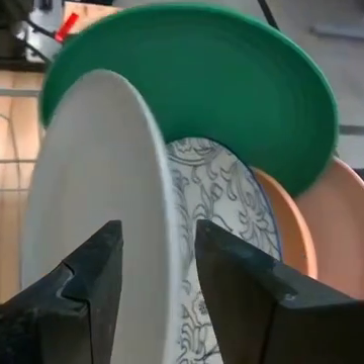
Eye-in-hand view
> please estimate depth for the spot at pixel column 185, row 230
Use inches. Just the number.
11.4
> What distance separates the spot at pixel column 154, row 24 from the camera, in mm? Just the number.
222
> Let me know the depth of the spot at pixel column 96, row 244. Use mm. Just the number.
83
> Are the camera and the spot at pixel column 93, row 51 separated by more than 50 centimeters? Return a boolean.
false
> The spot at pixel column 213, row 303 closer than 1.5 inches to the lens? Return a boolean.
false
